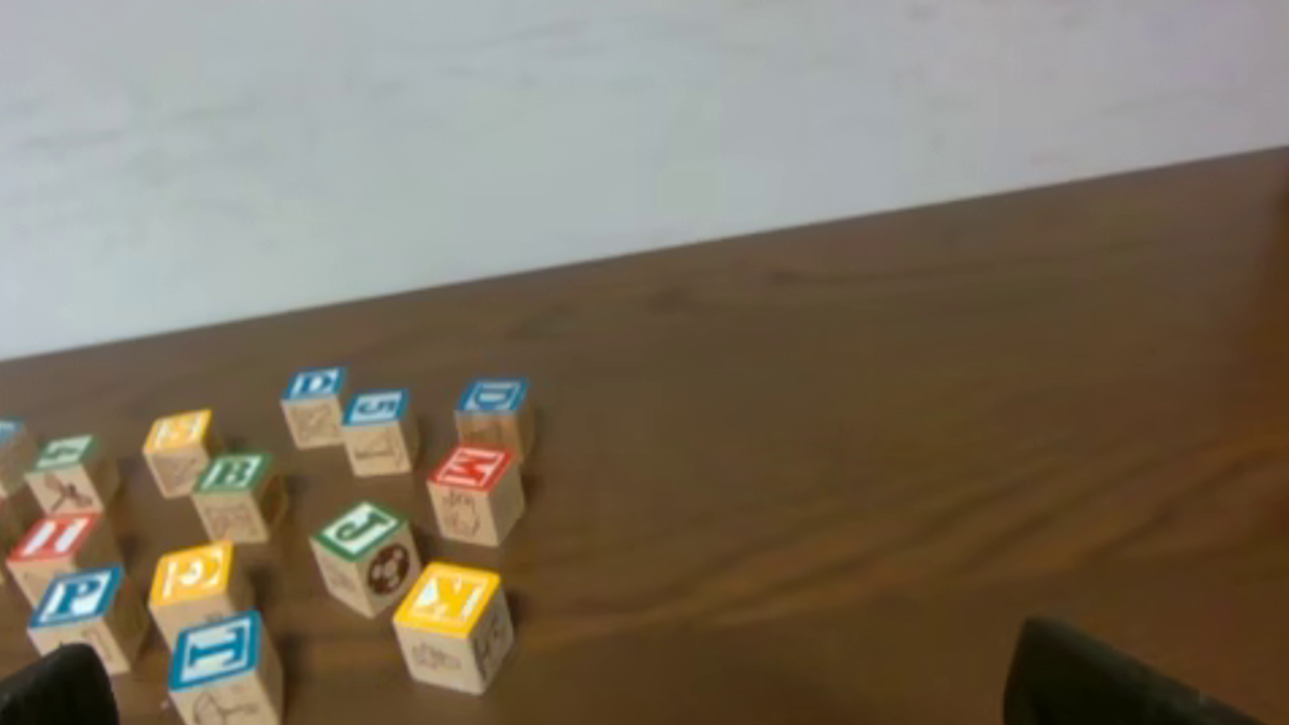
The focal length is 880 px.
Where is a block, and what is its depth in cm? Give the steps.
Location: (454, 617)
Edges: (440, 686), (466, 569)
Apparent size = √((466 − 440)² + (686 − 569)²) = 120 px
Real size ≈ 4.1 cm
Depth = focal length × real size ÷ apparent size = 880 × 4.1 ÷ 120 = 30.1 cm
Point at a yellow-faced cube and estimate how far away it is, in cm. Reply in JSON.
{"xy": [202, 590], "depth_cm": 33.2}
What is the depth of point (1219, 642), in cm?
27.8
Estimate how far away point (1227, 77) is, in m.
0.58
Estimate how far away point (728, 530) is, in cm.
36.0
